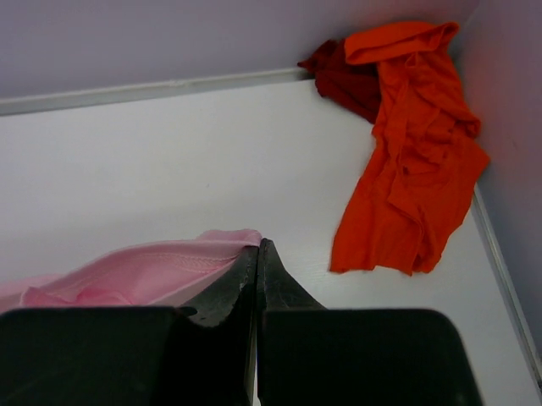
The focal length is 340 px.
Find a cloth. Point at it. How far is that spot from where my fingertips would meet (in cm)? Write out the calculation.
Where the fingertips would meet: at (260, 249), depth ≈ 14.9 cm
Cloth: at (409, 202), depth ≈ 52.1 cm
Ahead = object depth - fingertip depth = 52.1 - 14.9 = 37.2 cm
Right of the fingertips ≈ 21.9 cm
Down from the fingertips ≈ -2.4 cm
Distance = sqrt(ahead^2 + right^2 + down^2) = sqrt(37.2^2 + 21.9^2 + (-2.4)^2) = 43.2 cm
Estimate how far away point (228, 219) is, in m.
0.563
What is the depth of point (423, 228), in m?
0.513
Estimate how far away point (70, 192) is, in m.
0.563
